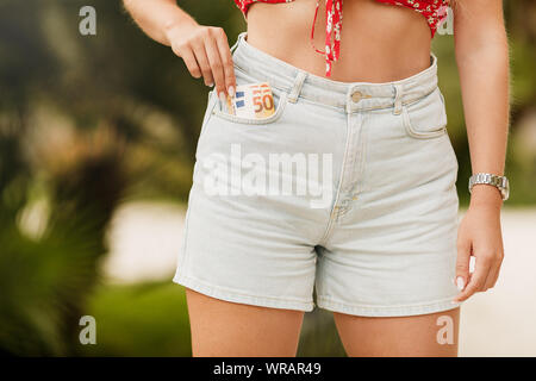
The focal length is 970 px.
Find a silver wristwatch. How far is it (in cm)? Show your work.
Position in the image: (492, 181)
Endpoints: (471, 176), (509, 188)
Size in pixels = √((509 - 471)² + (188 - 176)²) = 40 px
Physical size ≈ 5.8 cm
Depth = focal length × physical size / size in pixels = 970 × 5.8 / 40 = 140.7 cm
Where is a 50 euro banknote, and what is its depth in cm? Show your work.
Position in the image: (251, 101)
Endpoints: (223, 105), (273, 98)
Size in pixels = √((273 - 223)² + (105 - 98)²) = 50 px
Physical size ≈ 7.1 cm
Depth = focal length × physical size / size in pixels = 970 × 7.1 / 50 = 137.7 cm
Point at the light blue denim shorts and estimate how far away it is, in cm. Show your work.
Position in the image: (324, 197)
Endpoints: (188, 199), (455, 197)
Size in pixels = √((455 - 188)² + (199 - 197)²) = 267 px
Physical size ≈ 37.6 cm
Depth = focal length × physical size / size in pixels = 970 × 37.6 / 267 = 136.6 cm
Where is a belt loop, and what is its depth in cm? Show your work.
Position in the image: (297, 86)
Endpoints: (291, 101), (303, 72)
Size in pixels = √((303 - 291)² + (101 - 72)²) = 31 px
Physical size ≈ 4.5 cm
Depth = focal length × physical size / size in pixels = 970 × 4.5 / 31 = 140.8 cm
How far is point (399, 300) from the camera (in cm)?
139.7
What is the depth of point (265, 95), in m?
1.35
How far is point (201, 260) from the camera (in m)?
1.37
